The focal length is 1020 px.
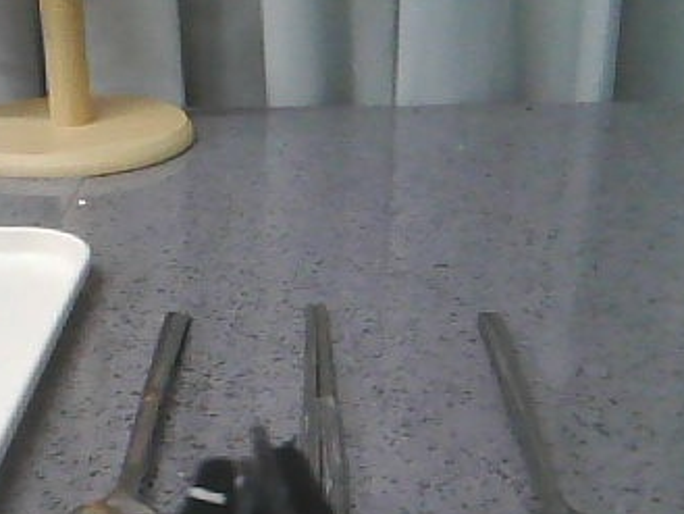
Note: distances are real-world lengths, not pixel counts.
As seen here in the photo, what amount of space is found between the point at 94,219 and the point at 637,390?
0.264 m

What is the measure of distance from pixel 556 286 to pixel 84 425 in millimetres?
202

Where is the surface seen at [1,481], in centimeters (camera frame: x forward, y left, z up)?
(28.5, 9.7, -6.4)

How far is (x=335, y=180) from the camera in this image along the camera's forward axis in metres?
0.550

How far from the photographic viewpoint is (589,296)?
0.414 m

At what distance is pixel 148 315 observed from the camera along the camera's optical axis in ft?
1.278

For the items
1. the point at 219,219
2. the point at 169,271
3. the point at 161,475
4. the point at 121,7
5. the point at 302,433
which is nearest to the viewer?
the point at 161,475

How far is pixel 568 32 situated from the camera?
2.294 feet

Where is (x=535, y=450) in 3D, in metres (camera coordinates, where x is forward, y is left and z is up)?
(0.306, -0.056, -0.056)

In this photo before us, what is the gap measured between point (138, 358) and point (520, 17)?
1.439ft

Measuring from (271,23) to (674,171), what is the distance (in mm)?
278

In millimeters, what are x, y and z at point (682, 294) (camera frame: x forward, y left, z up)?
(418, -132, -15)

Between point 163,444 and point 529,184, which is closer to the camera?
point 163,444

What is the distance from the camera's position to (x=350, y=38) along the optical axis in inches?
27.83

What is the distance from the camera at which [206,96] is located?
0.714 m

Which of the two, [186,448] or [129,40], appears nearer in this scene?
[186,448]

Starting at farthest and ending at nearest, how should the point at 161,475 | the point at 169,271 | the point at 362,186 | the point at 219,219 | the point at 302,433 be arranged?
the point at 362,186 → the point at 219,219 → the point at 169,271 → the point at 302,433 → the point at 161,475

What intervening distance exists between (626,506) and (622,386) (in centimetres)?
6.8

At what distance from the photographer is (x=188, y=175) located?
0.555 meters

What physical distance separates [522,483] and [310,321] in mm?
114

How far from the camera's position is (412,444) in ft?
1.021

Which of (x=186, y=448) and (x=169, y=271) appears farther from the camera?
(x=169, y=271)

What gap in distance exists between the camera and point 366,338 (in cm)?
37.5
